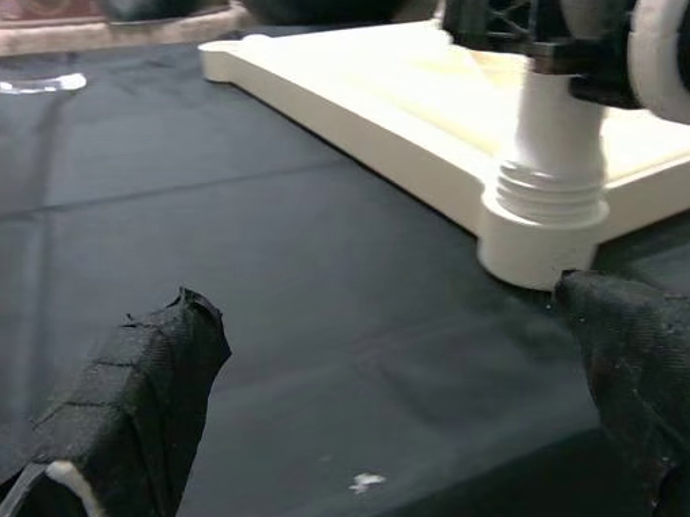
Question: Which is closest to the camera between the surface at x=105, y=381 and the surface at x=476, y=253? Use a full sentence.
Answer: Checking the surface at x=105, y=381 against the surface at x=476, y=253, the one with less depth is the surface at x=105, y=381.

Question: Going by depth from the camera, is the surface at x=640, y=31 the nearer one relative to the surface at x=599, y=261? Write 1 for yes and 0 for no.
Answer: 1

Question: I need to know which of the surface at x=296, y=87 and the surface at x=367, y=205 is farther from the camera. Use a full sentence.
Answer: In this photo, of the surface at x=296, y=87 and the surface at x=367, y=205, the more distant one is the surface at x=296, y=87.

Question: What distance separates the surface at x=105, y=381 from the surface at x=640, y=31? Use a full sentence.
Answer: From the surface at x=105, y=381 to the surface at x=640, y=31 it is 0.181 m.

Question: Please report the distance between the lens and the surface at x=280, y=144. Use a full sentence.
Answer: The surface at x=280, y=144 lies at roughly 0.443 m from the camera.

